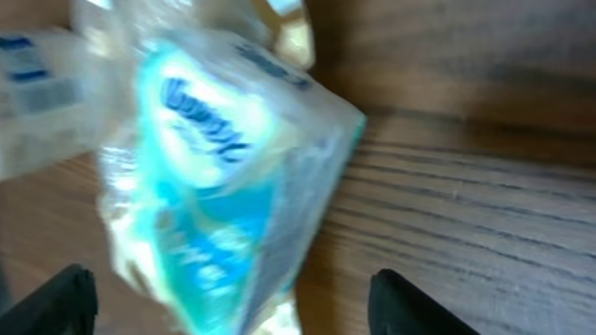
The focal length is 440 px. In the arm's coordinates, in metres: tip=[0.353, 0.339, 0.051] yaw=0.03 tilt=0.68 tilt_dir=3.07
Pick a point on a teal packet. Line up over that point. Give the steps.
Teal packet: pixel (220, 185)
Spot straight below the gripper: (270, 265)
Offset right in the picture ≈ -0.010 m
Offset up in the picture ≈ 0.019 m
Picture right, in the arm's axes = (cos(yaw), sin(yaw)) = (cos(0.03), sin(0.03)) = (1.000, 0.030)
Picture up, in the arm's axes = (-sin(yaw), cos(yaw)) = (-0.030, 1.000)
Move = offset right × picture right + offset up × picture up = -0.010 × (1.000, 0.030) + 0.019 × (-0.030, 1.000) = (-0.011, 0.019) m
Target = tip + move = (0.353, 0.339) + (-0.011, 0.019) = (0.342, 0.358) m
Distance to move = √((-0.011)² + 0.019²) = 0.022 m
Already lined up (within 0.02 m)? 0.022 ≥ 0.02, so no
